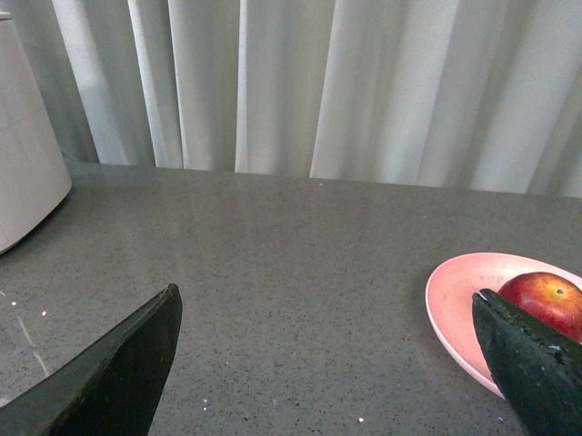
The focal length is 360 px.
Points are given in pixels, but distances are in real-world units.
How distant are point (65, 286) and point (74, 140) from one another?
18.36 inches

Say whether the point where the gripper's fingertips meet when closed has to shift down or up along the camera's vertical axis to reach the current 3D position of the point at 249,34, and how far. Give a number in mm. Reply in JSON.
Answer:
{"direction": "up", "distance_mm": 326}

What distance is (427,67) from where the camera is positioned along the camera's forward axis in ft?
1.927

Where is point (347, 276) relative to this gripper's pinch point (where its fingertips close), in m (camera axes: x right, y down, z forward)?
(0.066, 0.048, 0.376)

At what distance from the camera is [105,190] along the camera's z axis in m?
0.693

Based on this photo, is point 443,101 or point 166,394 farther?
point 443,101

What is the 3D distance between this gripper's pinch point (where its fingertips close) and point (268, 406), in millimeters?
265

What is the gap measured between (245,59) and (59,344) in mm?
490

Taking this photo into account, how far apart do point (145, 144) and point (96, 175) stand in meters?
0.118

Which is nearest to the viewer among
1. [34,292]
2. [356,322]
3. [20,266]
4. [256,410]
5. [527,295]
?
[256,410]

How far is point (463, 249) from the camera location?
530mm

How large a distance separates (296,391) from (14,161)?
19.33 inches

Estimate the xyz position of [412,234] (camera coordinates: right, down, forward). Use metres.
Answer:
(0.190, 0.018, 0.564)

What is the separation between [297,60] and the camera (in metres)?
0.635

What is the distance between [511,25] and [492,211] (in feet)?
0.967

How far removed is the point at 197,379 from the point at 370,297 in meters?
0.219

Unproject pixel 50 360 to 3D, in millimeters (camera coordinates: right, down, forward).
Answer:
(-244, 139, 366)

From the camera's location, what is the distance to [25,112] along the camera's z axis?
524mm

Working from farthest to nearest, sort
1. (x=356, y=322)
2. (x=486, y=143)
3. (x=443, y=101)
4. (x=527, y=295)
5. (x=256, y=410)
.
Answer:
(x=486, y=143)
(x=443, y=101)
(x=356, y=322)
(x=527, y=295)
(x=256, y=410)

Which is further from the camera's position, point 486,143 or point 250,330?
point 486,143

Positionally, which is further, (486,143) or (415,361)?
(486,143)

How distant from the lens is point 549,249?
52.9cm

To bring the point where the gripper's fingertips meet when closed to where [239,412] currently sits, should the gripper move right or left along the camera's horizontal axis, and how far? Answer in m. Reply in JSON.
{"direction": "left", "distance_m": 0.054}

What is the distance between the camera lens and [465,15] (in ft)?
1.782

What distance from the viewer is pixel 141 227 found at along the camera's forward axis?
0.583 m

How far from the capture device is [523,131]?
0.628 meters

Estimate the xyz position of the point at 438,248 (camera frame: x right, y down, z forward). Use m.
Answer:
(0.218, 0.037, 0.533)
